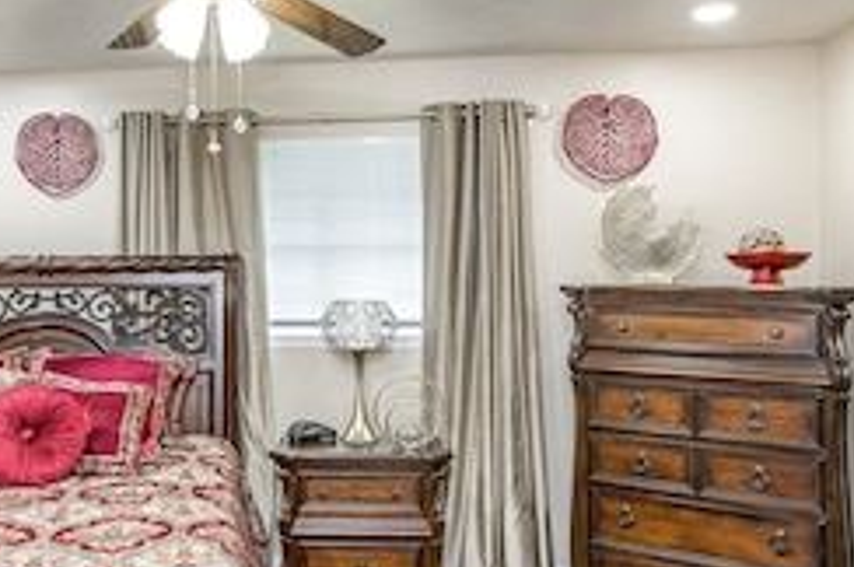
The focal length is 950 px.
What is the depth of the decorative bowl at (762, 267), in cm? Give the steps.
Opposite edges: (724, 256), (811, 256)
Real size ~ 32.3 cm
Size in the image = 811 - 724 = 87 px
Depth = focal length * real size / size in the image = 950 * 32.3 / 87 = 352.7 cm
